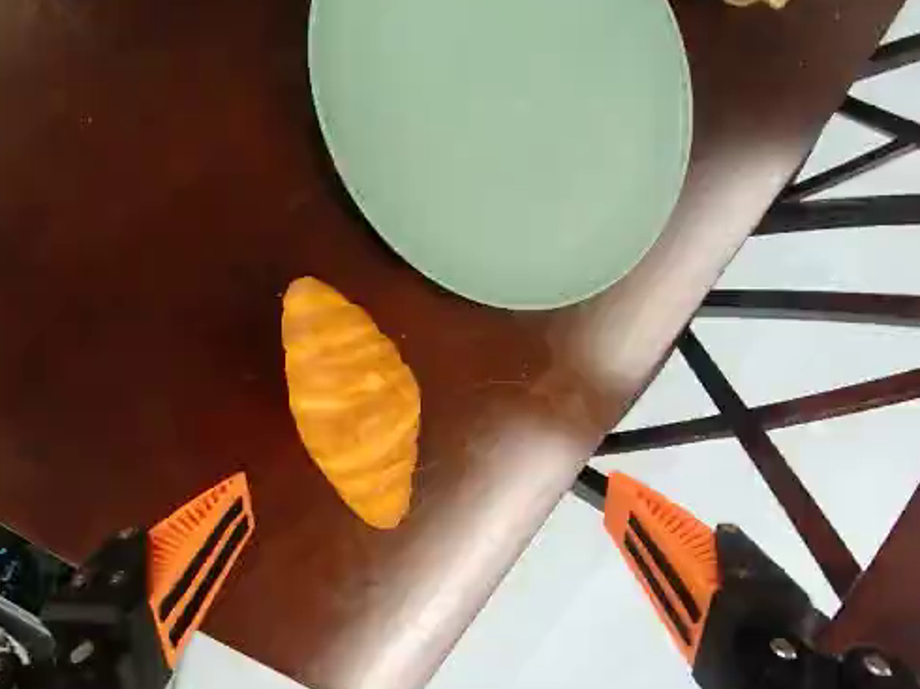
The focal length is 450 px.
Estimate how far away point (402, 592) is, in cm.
28.5
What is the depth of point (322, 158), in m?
0.246
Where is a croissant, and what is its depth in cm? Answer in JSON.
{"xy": [355, 406], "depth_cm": 22.0}
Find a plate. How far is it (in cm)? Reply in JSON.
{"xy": [504, 111], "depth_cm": 27.3}
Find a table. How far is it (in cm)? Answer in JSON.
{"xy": [55, 261], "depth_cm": 21.0}
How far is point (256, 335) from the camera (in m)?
0.243
